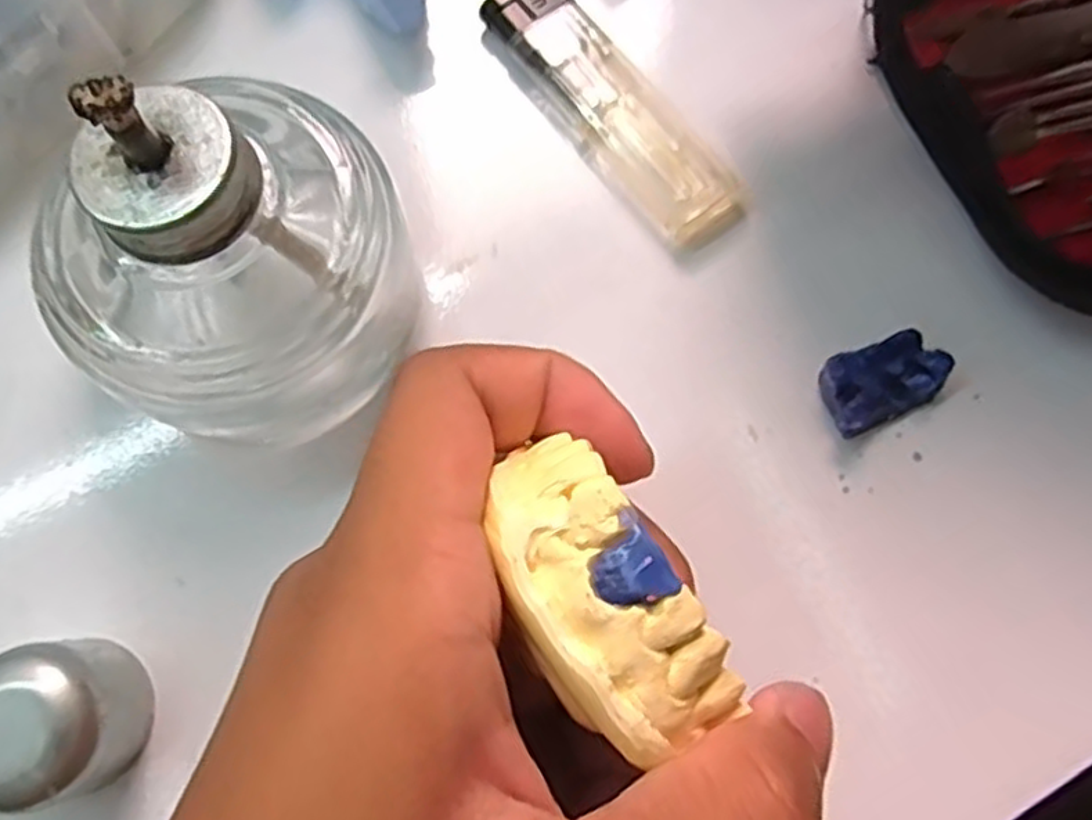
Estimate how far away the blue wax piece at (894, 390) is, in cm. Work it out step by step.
Edge pixels: (826, 410), (949, 353)
Physical size: about 3.2 cm
Size in pixels = sqrt((949 - 826)^2 + (410 - 353)^2) = 136 px
Focal length: about 860 px
Distance from the camera = focal length * physical size / size in pixels = 860 * 3.2 / 136 = 20.2 cm
